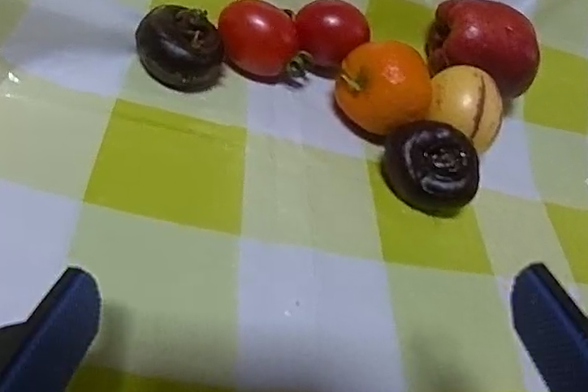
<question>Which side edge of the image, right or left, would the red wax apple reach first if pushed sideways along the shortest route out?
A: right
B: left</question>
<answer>A</answer>
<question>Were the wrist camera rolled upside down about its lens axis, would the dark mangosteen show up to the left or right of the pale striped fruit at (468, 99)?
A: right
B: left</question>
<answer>A</answer>
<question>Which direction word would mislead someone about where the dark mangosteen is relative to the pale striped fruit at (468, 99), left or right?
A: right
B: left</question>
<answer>A</answer>
